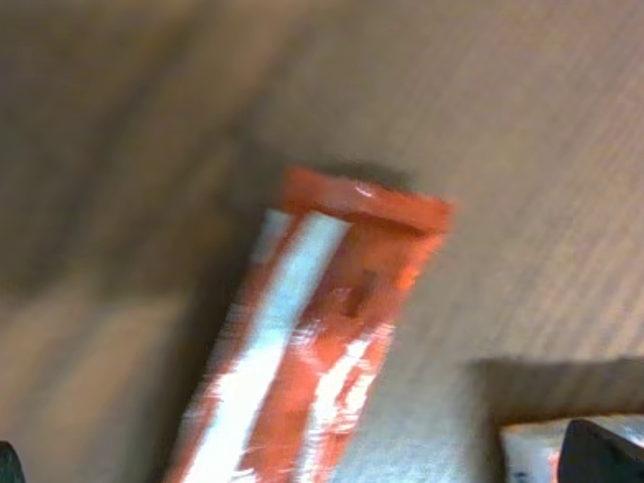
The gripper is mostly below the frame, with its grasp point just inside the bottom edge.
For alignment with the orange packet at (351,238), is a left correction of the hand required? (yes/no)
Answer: No
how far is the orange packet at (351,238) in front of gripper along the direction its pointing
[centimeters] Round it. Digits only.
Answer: 7
